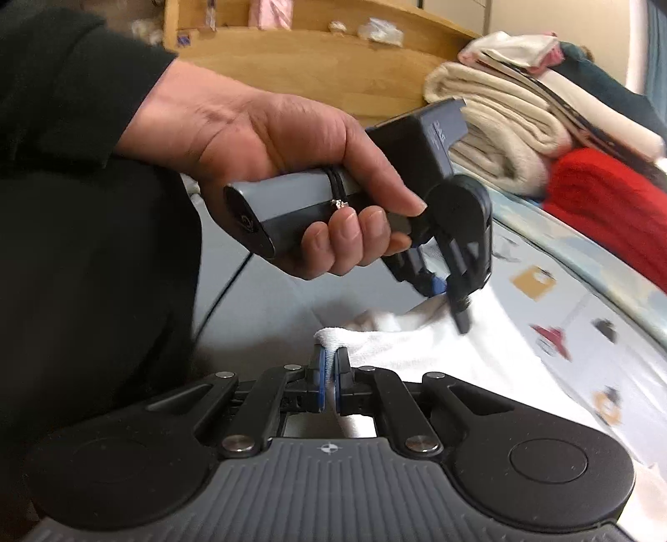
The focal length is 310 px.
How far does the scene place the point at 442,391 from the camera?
0.261 ft

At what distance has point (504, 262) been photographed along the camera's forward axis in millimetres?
531

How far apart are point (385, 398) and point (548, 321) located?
0.47 metres

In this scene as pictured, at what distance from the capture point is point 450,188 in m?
0.20

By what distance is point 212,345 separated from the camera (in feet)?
1.10

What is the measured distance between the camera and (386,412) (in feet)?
0.23

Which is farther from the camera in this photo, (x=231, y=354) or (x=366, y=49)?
(x=366, y=49)

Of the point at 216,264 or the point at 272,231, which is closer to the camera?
the point at 272,231

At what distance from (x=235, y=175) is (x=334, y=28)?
3.369 ft

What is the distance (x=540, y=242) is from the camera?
0.60 metres

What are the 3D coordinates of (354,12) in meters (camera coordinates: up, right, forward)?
(0.943, 0.076, 0.797)

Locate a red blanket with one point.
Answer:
[609, 200]

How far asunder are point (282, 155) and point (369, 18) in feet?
3.66

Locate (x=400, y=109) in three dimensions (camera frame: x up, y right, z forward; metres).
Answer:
(0.694, 0.277, 1.115)

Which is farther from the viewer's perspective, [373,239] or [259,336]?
[259,336]

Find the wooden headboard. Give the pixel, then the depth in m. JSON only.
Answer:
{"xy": [313, 54], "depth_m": 0.839}

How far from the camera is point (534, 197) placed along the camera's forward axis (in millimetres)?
837

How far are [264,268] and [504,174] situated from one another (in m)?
0.83

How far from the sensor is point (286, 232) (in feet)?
0.53
